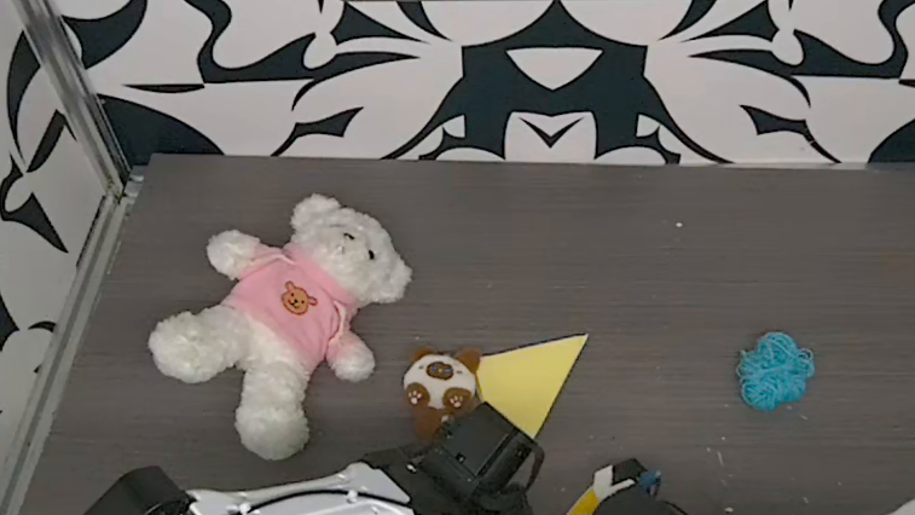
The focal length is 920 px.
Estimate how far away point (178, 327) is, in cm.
88.4
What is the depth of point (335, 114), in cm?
119.8
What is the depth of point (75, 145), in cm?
118.1
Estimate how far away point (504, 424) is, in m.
0.718
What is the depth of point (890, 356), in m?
1.047
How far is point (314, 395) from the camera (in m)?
0.986
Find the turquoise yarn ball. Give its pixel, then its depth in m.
(774, 374), 0.999 m
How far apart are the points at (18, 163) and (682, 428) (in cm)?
80.6
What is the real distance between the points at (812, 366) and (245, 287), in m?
0.631
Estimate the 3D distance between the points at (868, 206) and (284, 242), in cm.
78.3
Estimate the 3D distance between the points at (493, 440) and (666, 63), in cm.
61.4
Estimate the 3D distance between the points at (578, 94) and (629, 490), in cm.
59.7
